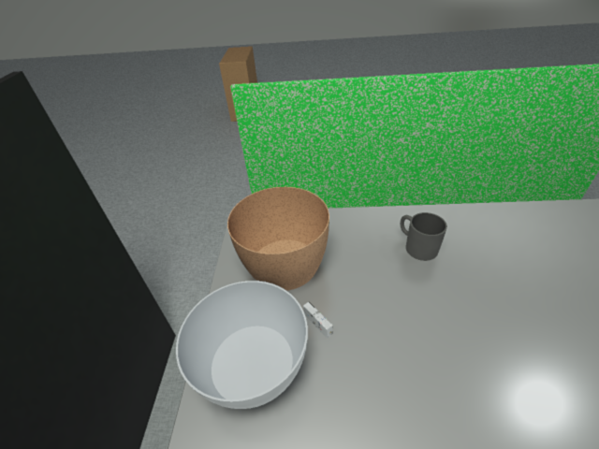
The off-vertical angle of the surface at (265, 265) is 4 deg.
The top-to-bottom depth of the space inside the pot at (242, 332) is 10 cm.
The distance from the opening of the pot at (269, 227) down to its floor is 14 cm.
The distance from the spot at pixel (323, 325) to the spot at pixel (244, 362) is 15 cm.
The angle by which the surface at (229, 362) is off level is 0 deg.
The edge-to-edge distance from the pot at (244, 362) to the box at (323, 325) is 4 cm.
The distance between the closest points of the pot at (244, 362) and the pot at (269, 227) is 3 cm.
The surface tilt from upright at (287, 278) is 12 deg.
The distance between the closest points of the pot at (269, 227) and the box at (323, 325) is 5 cm.
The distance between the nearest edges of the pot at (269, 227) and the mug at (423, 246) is 18 cm.
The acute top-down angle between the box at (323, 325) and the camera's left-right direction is 52 deg.
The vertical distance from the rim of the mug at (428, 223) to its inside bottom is 7 cm.
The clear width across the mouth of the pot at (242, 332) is 20 cm.
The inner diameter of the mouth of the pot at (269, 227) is 20 cm.
